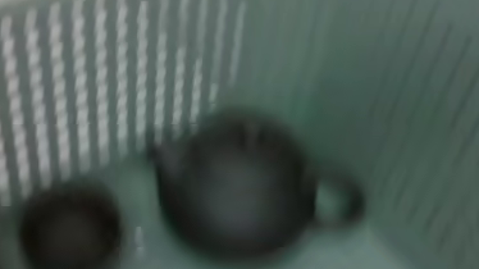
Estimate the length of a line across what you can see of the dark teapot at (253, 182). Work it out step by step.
True size ~ 8.3 cm
Endpoints: (226, 114), (281, 250)
Apparent size = sqrt((281 - 226)**2 + (250 - 114)**2) = 147 px
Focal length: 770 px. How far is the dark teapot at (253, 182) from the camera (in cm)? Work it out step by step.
Distance = focal length * true size / apparent size = 770 * 8.3 / 147 = 43.5 cm
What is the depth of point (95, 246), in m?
0.384
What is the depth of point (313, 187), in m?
0.434
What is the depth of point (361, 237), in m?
0.439
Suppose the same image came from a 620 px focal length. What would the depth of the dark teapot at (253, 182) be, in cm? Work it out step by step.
Distance = focal length * true size / apparent size = 620 * 8.3 / 147 = 35.0 cm
